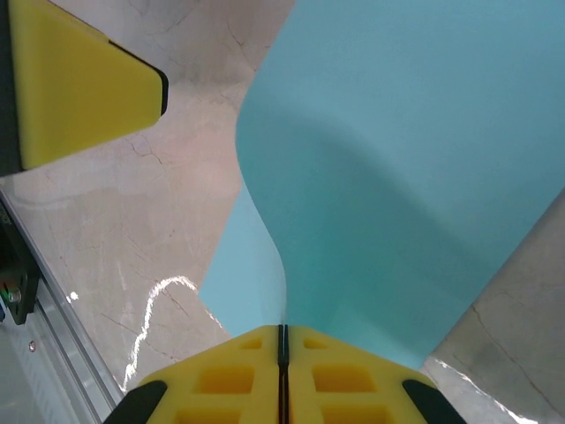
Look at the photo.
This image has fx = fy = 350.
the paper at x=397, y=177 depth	11 centimetres.
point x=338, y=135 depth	12 centimetres.
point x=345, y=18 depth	12 centimetres.
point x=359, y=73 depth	11 centimetres.
